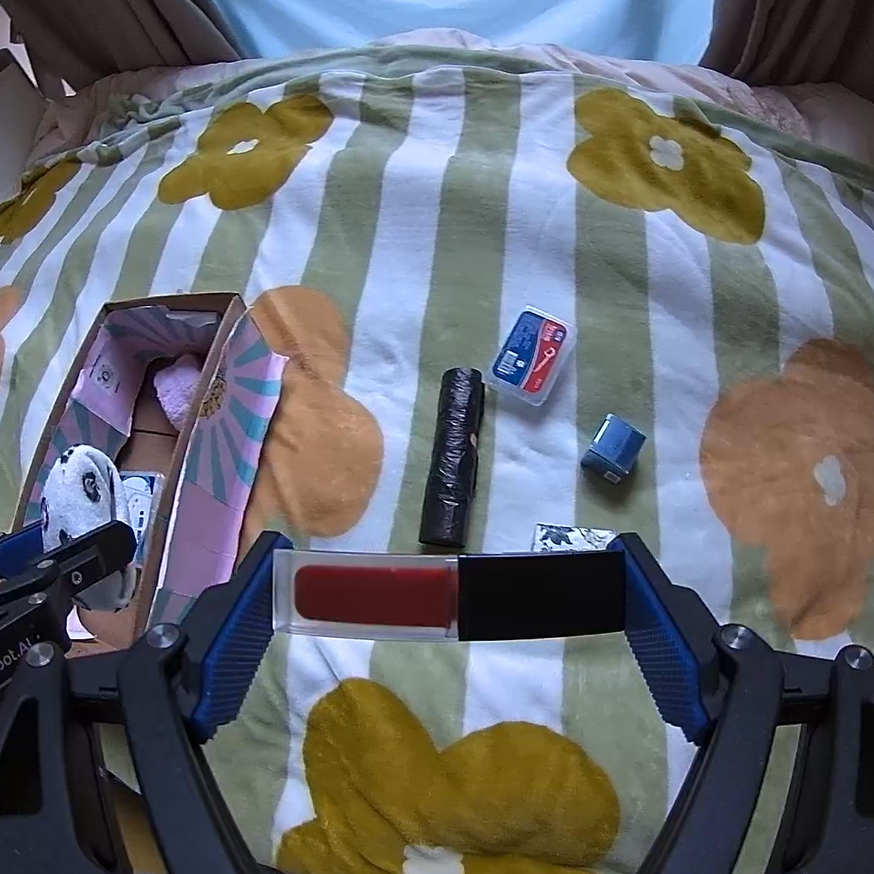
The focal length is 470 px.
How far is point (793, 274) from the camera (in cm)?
37.2
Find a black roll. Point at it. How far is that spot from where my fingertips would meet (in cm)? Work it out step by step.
Where the fingertips would meet: at (450, 545), depth ≈ 12.9 cm
Black roll: at (452, 457), depth ≈ 36.4 cm
Ahead = object depth - fingertip depth = 36.4 - 12.9 = 23.5 cm
Right of the fingertips ≈ 0.3 cm
Down from the fingertips ≈ -0.4 cm
Straight-line distance = √(ahead² + right² + down²) = √(23.5² + 0.3² + (-0.4)²) = 23.5 cm
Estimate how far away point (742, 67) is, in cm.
53.3
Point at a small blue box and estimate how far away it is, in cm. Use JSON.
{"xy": [615, 447], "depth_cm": 35.0}
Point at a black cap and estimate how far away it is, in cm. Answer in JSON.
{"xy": [542, 595], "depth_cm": 9.5}
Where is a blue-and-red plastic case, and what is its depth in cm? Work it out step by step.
Position in the image: (533, 356)
Edge pixels: (504, 343), (560, 372)
Apparent size = √((560 - 504)² + (372 - 343)²) = 63 px
Real size ≈ 5.3 cm
Depth = focal length · real size / apparent size = 470 · 5.3 / 63 = 39.5 cm
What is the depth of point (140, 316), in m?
0.371
